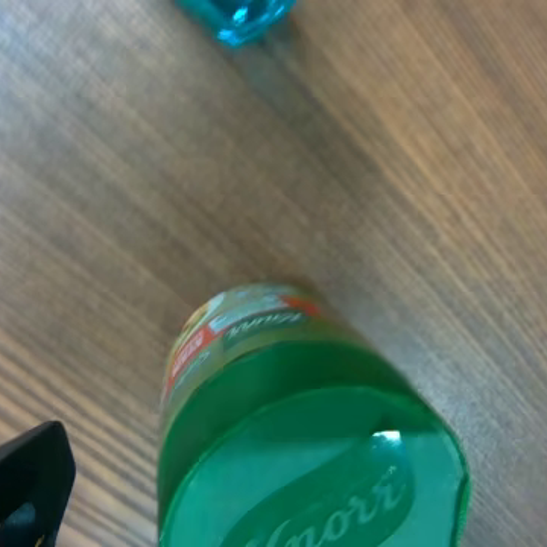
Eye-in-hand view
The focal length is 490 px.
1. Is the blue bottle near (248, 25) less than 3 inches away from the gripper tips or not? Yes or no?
no
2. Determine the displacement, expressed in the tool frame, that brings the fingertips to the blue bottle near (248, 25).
left by 0.8 inches, up by 2.9 inches, forward by 3.4 inches
